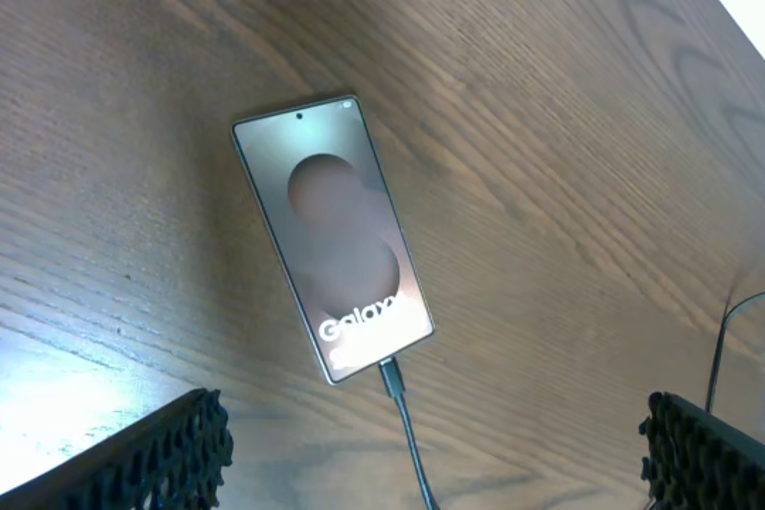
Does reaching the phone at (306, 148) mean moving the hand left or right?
Easy: left.
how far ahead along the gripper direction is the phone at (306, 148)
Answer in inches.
Estimated 7.7 in.
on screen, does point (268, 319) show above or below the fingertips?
Point (268, 319) appears above the fingertips in the camera image.
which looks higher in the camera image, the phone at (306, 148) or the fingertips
In the camera image, the phone at (306, 148) appears higher than the fingertips.
